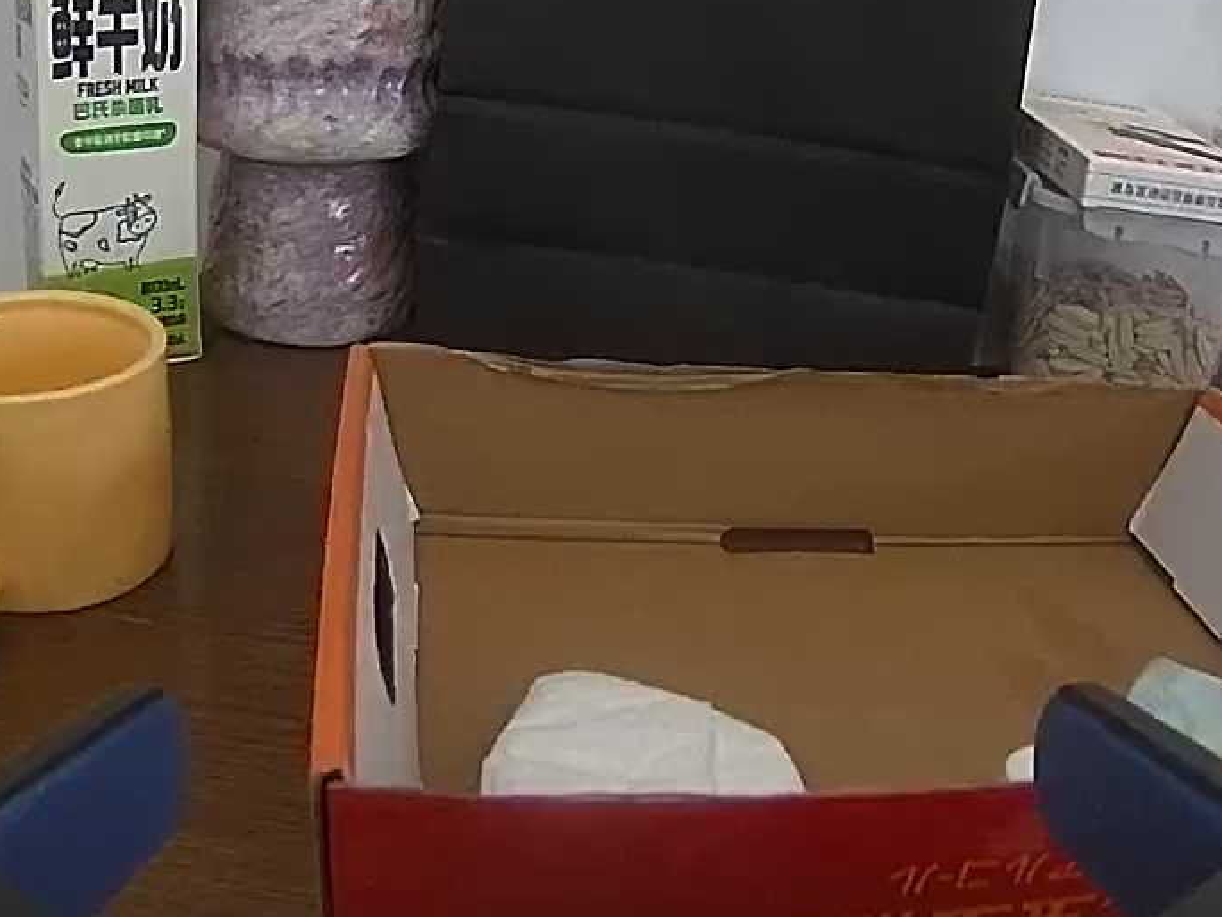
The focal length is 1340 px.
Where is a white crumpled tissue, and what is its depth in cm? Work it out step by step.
Location: (640, 740)
Endpoints: (499, 734), (770, 734)
Size in the image = 770 − 499 = 271 px
Real size ≈ 7.2 cm
Distance from the camera = focal length × real size / size in the image = 1340 × 7.2 / 271 = 35.6 cm
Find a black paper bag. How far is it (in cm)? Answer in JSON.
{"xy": [747, 16], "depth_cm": 55.6}
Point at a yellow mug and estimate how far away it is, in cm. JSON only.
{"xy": [33, 454], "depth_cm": 37.0}
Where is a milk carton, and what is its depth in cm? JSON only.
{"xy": [113, 88], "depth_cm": 52.8}
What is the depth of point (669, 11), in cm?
55.8
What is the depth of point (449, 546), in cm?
46.2
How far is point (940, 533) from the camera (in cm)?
49.9
